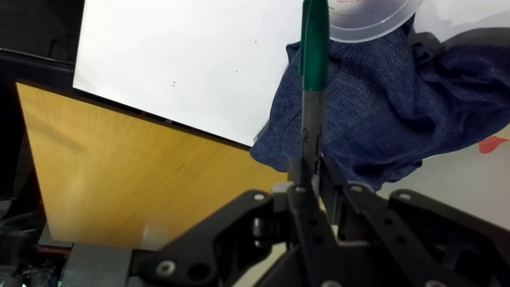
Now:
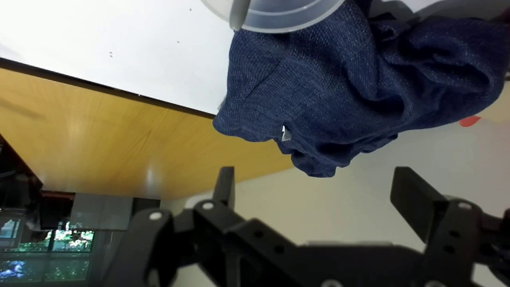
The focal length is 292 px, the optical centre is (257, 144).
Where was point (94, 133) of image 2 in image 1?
[127, 167]
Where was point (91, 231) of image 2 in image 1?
out of view
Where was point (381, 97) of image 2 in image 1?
[417, 115]
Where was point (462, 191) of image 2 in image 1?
[490, 217]
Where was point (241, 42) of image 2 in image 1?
[298, 67]
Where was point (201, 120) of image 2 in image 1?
[235, 152]
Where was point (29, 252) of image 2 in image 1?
out of view
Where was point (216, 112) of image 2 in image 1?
[251, 143]
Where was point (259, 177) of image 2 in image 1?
hidden
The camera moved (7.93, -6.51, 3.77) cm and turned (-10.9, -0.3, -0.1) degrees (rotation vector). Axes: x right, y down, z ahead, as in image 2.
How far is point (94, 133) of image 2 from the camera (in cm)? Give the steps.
Same point in image 1: (127, 167)
Lens distortion: small
Corrected for the turn = (127, 167) rotated by (10.9, 0.3, 0.1) degrees = (128, 111)
Shift in x = 128 - 94 = 34 px
Pixels from centre = 128 - 257 = -129 px
Depth = (focal length * move right - pixels from centre * move ahead) / shift = (292 * 7.93 - (-129) * 3.77) / 34 = (2315.56 - (-486.33)) / 34 = 2801.89 / 34 = 82.4 cm
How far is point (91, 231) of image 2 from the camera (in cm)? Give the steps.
Same point in image 1: out of view, so can't triangulate
Depth: about 453.4 cm
